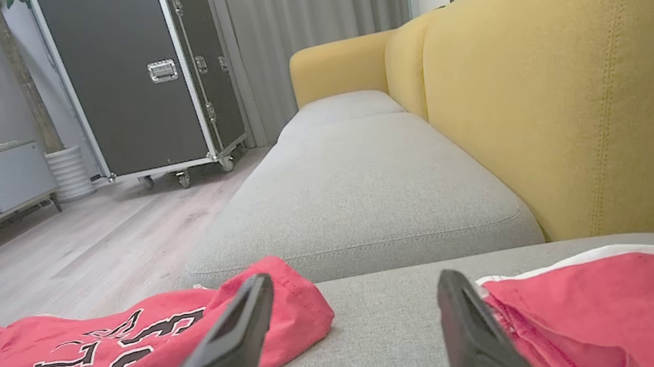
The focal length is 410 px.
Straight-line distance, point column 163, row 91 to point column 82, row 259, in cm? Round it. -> 112 cm
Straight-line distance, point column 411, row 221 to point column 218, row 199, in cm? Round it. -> 180 cm
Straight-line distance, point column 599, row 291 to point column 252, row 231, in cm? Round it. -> 50 cm
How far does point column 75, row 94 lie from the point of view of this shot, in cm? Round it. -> 252 cm
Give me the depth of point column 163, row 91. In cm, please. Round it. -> 251 cm
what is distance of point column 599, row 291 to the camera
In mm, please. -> 234 mm
